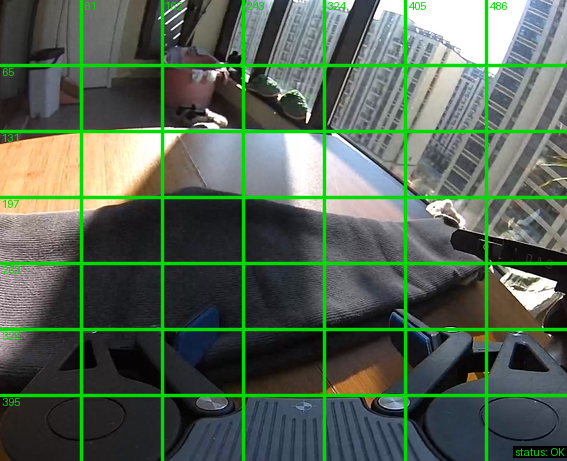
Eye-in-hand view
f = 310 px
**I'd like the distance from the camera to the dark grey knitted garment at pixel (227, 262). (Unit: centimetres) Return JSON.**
{"estimate_cm": 19.8}

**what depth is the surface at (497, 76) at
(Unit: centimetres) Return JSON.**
{"estimate_cm": 84.4}

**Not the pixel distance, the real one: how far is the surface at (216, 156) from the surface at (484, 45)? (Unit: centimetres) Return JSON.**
{"estimate_cm": 116.1}

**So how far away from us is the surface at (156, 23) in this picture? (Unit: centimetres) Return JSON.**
{"estimate_cm": 189.0}

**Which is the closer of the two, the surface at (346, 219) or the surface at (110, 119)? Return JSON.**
{"estimate": "surface at (346, 219)"}

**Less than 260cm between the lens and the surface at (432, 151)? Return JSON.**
{"estimate": true}

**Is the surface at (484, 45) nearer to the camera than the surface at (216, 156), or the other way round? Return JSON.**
{"estimate": "surface at (216, 156)"}

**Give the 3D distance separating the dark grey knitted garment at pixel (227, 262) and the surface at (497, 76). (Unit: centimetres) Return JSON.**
{"estimate_cm": 120.2}

